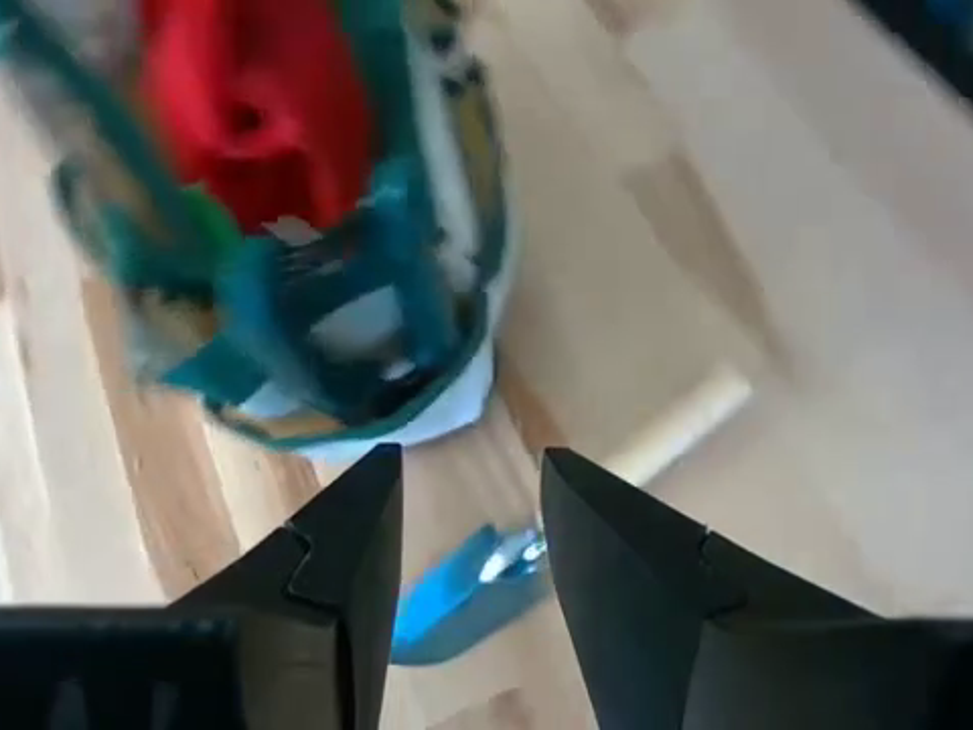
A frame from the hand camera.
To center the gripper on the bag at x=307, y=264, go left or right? For the bag at x=307, y=264, it's left.
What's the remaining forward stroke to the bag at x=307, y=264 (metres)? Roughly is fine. About 0.07 m along the axis.
